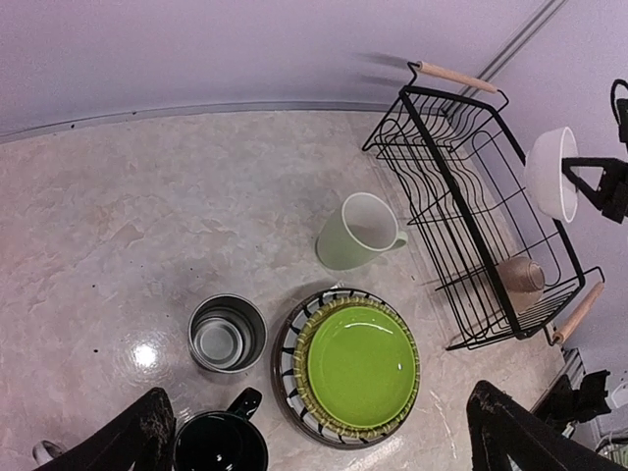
[INFO] camera depth of the beige dish at (521, 279): 22.1 in
[INFO] the rack at (460, 195) z distance from camera: 17.5 in
